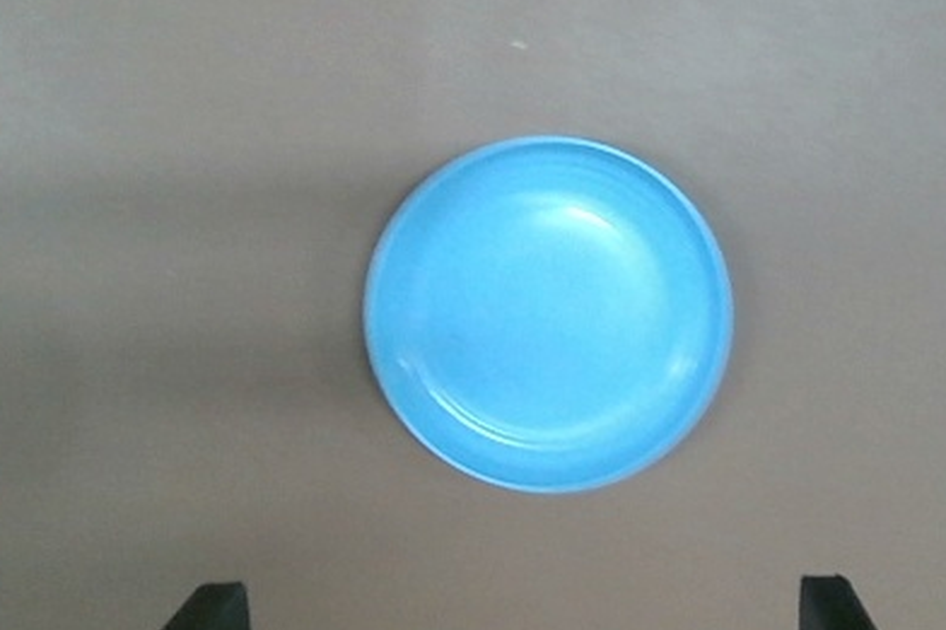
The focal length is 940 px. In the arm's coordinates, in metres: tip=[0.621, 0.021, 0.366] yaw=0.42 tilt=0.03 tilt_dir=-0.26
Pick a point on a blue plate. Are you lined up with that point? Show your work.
Blue plate: pixel (546, 312)
Where the gripper would land: (547, 275)
Gap right in the image ≈ -0.001 m
Gap up in the image ≈ -0.022 m
Image right, in the arm's axes = (cos(yaw), sin(yaw)) = (cos(0.42), sin(0.42)) = (0.913, 0.408)
Image up, in the arm's axes = (-sin(yaw), cos(yaw)) = (-0.408, 0.913)
Move = gap right × image right + gap up × image up = -0.001 × (0.913, 0.408) + (-0.022) × (-0.408, 0.913) = (0.008, -0.020) m
Goal = tip + move = (0.621, 0.021) + (0.008, -0.020) = (0.629, 0.001) m
Distance to move = √(0.008² + (-0.020)²) = 0.022 m
Lined up (within 0.02 m)? 0.022 ≥ 0.02, so no
